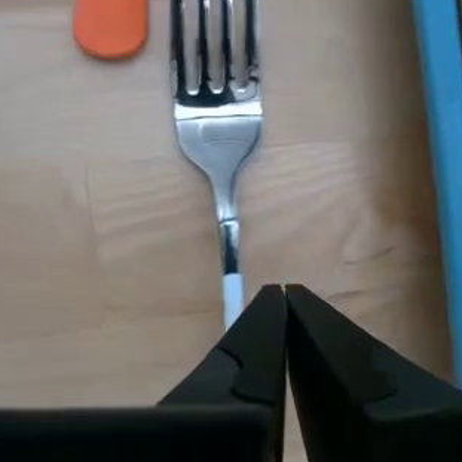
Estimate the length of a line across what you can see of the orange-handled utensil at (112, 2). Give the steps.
Real size: about 2.2 cm
Endpoints: (75, 2), (147, 2)
Apparent size = 147 - 75 = 72 px
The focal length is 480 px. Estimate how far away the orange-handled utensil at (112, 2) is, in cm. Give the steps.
Depth = focal length * real size / apparent size = 480 * 2.2 / 72 = 14.7 cm
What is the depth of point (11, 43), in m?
0.14
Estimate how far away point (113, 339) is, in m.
0.14
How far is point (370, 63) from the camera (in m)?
0.15
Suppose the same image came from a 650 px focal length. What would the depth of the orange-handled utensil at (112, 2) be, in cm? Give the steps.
Depth = focal length * real size / apparent size = 650 * 2.2 / 72 = 19.9 cm
